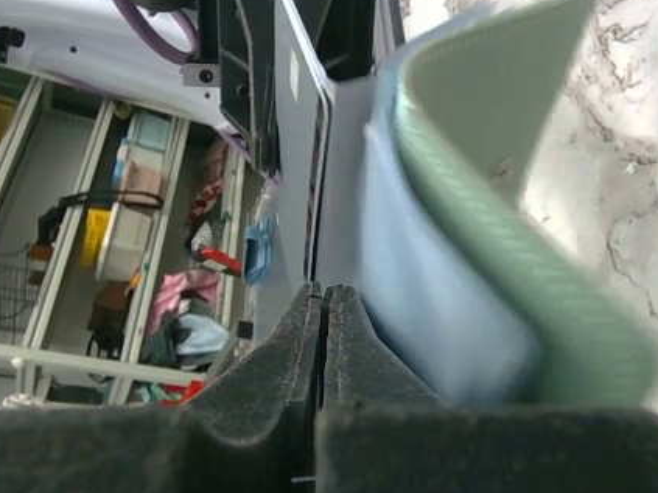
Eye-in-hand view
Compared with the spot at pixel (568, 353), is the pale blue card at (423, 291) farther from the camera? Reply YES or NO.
YES
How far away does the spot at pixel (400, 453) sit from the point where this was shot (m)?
around 0.032 m
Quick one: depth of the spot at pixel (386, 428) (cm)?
around 3.3 cm
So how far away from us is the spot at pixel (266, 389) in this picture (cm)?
around 8.5 cm
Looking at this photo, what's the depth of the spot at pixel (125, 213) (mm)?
around 2467 mm
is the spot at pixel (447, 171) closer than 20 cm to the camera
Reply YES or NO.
YES
